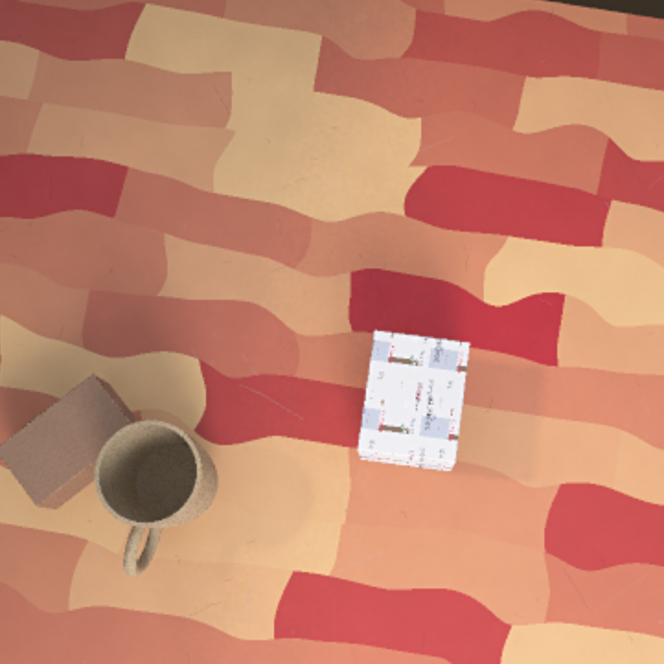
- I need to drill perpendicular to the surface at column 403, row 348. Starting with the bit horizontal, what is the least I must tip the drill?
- 90 deg
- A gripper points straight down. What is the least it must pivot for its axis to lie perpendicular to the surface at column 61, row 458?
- 0 deg
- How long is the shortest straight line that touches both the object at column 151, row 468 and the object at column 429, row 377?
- 12 cm
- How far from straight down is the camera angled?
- 15 deg
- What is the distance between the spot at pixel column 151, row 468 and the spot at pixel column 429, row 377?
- 26 cm
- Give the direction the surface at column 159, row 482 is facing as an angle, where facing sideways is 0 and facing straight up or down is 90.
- 90 deg
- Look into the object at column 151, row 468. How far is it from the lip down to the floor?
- 8 cm
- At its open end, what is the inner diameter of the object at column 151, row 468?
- 8 cm
